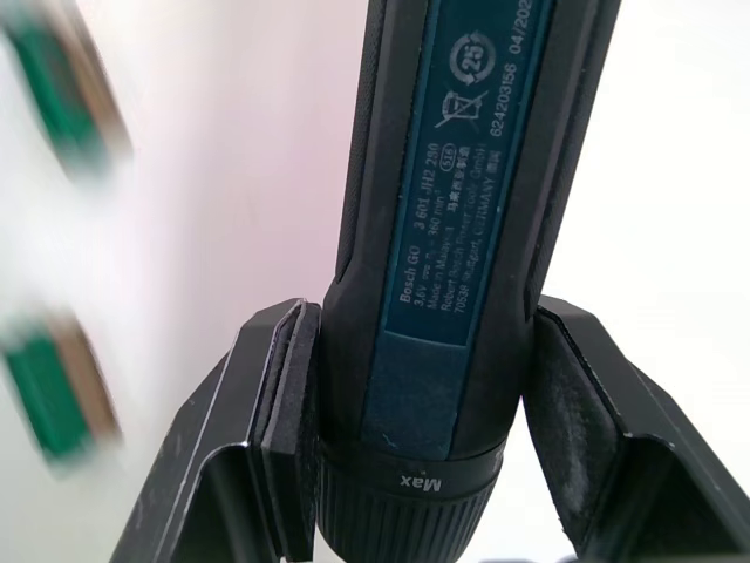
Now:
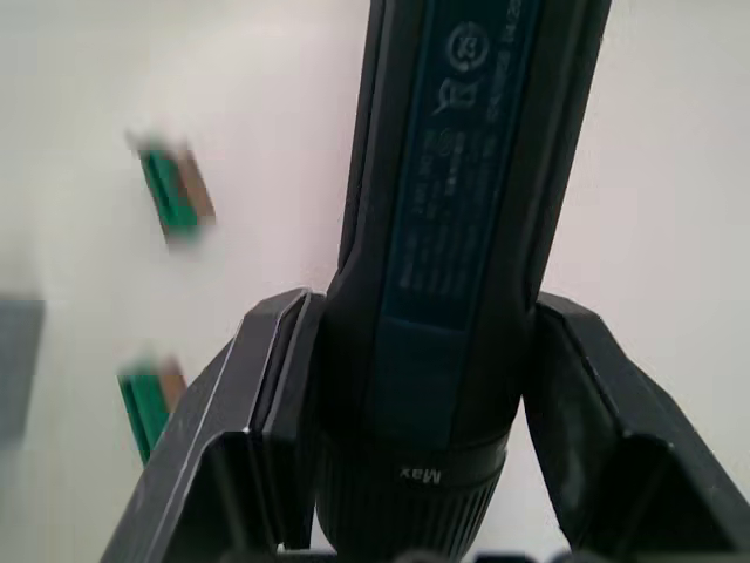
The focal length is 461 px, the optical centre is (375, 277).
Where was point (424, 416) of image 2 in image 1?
moved
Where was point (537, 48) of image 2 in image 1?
on the gripper
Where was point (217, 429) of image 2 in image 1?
on the gripper
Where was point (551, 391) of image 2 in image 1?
on the gripper
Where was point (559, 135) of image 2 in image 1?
on the gripper
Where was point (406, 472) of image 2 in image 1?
moved
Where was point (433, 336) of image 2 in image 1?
moved
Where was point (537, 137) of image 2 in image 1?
on the gripper
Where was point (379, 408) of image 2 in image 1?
moved
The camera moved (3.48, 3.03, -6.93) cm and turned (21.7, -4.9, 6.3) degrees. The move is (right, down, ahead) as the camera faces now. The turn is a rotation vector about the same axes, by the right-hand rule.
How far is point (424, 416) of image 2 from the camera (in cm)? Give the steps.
Same point in image 1: it moved, so can't triangulate
Depth by eye ≈ 7.3 cm
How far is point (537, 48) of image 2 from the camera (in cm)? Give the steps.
Same point in image 1: it moves with the camera, so can't triangulate
Depth by eye ≈ 6.0 cm
